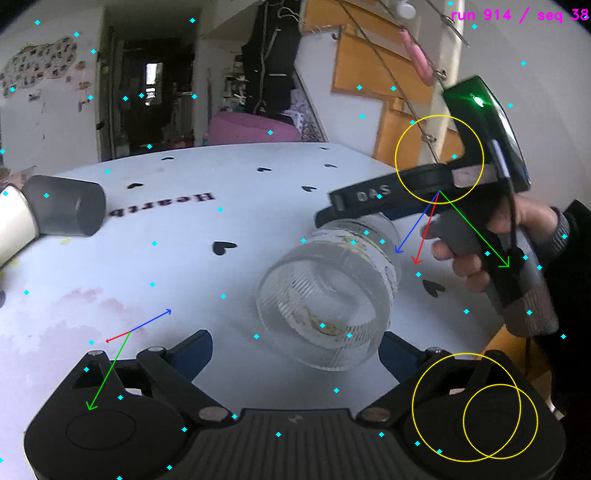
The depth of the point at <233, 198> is 36.0 cm.
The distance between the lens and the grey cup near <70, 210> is 20.9 cm.
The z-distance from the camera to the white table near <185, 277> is 21.5 cm.
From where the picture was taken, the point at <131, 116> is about 314.8 cm away.
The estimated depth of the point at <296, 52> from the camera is 83.6 cm.
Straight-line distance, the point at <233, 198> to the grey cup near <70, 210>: 21.4 cm.
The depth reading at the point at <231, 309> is 19.4 cm.
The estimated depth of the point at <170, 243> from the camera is 25.3 cm.
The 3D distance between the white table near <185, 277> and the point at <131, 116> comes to 443.3 cm.
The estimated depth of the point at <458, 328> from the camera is 20.3 cm.
